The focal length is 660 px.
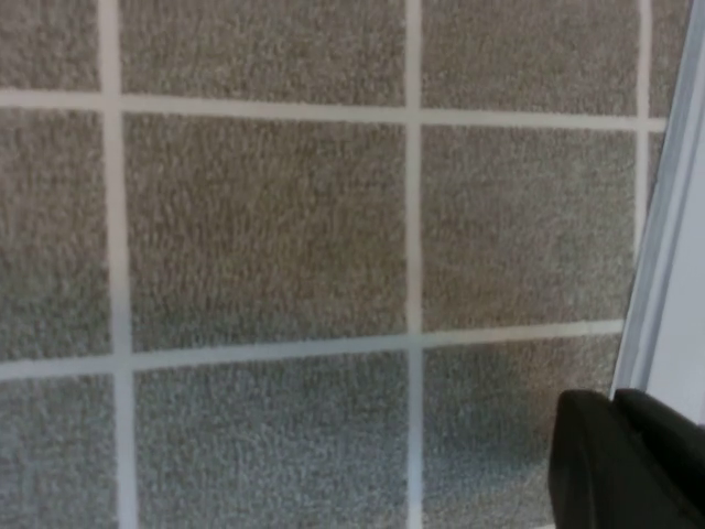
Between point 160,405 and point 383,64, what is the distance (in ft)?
0.238

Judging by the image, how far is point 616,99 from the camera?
0.459ft

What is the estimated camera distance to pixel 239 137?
115 mm

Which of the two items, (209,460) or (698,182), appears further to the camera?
(698,182)

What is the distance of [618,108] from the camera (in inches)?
5.52

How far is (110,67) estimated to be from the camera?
10.8 cm

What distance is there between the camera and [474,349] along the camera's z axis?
5.22 inches

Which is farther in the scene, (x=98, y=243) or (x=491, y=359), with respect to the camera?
(x=491, y=359)

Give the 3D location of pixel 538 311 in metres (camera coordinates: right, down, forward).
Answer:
(0.039, 0.008, 0.137)

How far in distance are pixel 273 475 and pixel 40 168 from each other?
6.6cm

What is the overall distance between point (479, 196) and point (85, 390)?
80 mm

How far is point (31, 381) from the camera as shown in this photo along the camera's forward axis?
0.107m

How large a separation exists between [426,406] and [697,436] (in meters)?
0.050

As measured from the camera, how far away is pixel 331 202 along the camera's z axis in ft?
0.396

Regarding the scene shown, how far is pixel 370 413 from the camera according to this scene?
0.126 meters

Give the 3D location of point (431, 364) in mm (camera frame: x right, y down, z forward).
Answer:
(16, 18, 130)

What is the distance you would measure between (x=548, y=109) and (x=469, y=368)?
54mm

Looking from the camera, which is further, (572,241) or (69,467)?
(572,241)

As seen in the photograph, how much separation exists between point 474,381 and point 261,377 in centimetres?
4.3

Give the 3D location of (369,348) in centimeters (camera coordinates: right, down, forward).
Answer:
(0.4, 1.4, 12.5)

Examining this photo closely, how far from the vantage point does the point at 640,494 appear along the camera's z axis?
78 millimetres
